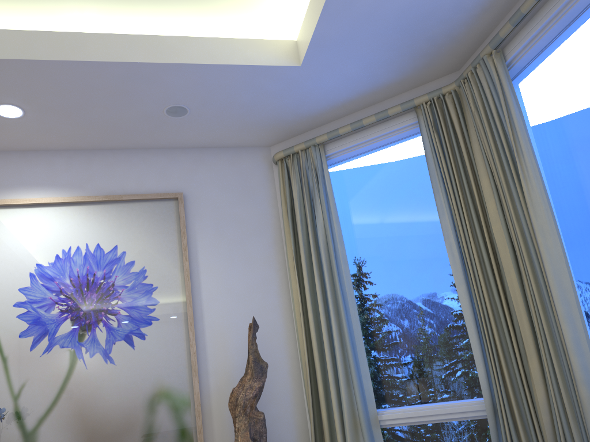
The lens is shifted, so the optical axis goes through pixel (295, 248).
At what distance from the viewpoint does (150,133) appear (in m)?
2.93

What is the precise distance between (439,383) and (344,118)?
1589mm

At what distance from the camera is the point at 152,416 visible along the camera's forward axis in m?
2.66

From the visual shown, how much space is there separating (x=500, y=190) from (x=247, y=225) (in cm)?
144

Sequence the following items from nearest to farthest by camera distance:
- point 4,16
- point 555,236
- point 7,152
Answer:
point 555,236 → point 4,16 → point 7,152

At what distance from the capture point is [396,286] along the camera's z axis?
9.14 feet

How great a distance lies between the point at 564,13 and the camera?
2053mm

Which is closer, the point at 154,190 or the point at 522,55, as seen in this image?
the point at 522,55

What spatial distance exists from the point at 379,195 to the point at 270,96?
2.70ft

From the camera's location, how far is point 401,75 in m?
2.70

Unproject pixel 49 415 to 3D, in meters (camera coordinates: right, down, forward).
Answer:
(-1.23, 0.84, 2.55)

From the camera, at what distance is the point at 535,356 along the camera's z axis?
2217 mm

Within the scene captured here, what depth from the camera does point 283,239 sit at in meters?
3.12

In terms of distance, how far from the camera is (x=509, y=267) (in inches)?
92.0

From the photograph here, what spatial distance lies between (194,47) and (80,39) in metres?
0.50

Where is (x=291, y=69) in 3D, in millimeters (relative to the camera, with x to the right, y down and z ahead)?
(-19, -884, 2526)

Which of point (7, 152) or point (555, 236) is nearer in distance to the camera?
point (555, 236)

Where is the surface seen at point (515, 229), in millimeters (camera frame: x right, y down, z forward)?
(996, -86, 2307)

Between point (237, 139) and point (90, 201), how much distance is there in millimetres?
929

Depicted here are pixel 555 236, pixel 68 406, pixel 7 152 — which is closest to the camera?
pixel 555 236

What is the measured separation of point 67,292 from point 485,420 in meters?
2.22

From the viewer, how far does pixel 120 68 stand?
2.34 metres
